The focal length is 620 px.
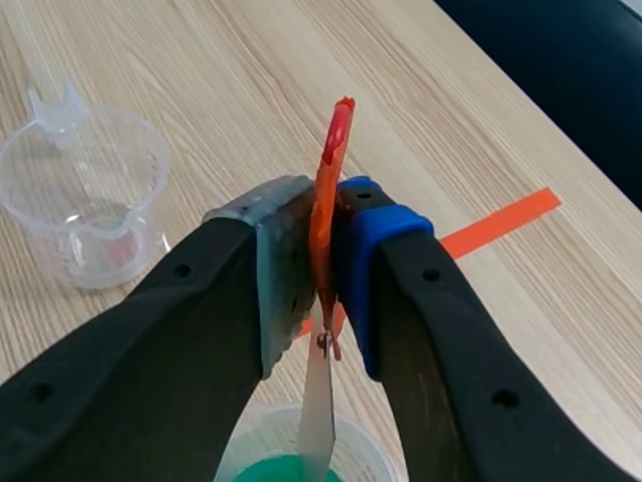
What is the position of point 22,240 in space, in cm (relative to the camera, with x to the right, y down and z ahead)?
(-19.6, -0.1, 43.0)

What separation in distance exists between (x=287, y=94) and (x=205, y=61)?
0.08m

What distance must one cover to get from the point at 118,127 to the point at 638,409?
389mm

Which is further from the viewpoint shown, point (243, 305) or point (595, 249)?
point (595, 249)

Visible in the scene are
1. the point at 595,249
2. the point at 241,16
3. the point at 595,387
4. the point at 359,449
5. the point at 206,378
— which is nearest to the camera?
the point at 206,378

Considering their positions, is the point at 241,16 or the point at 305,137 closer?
the point at 305,137

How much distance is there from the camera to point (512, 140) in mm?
539

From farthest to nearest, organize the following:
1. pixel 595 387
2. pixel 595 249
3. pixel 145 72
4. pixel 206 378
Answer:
pixel 145 72 > pixel 595 249 > pixel 595 387 > pixel 206 378

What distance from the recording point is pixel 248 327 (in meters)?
0.10

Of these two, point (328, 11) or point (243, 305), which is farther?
point (328, 11)

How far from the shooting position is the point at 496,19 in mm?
609

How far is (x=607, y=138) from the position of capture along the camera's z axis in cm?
55.2

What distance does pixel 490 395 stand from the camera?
65 millimetres

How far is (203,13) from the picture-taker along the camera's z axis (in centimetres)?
57.6

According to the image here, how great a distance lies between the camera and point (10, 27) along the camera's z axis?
0.53m

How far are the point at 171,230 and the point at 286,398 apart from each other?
0.14 meters

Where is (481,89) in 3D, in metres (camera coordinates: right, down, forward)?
(0.152, -0.144, 0.570)

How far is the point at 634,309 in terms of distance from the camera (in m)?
0.46

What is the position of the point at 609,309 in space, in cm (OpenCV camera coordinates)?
(21.8, 5.3, 45.5)

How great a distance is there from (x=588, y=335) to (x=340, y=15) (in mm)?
378

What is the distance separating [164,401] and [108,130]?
34.1 cm

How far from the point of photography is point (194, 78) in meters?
0.53

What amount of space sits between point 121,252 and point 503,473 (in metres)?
0.35
